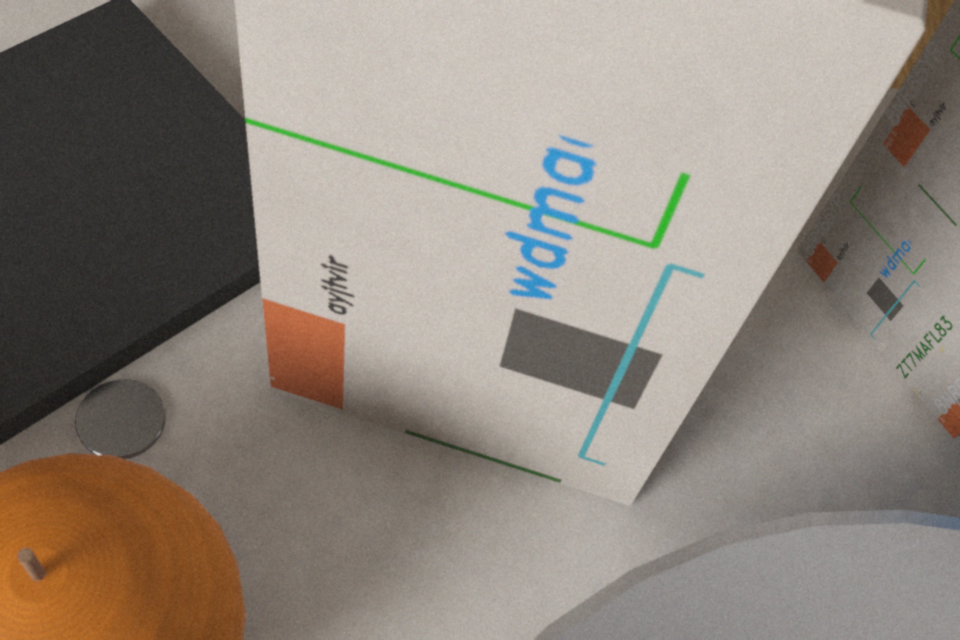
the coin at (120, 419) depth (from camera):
0.278 m
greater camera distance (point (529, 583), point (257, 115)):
point (529, 583)
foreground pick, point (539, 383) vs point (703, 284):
point (703, 284)
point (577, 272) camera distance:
0.208 m
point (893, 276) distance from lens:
0.299 m
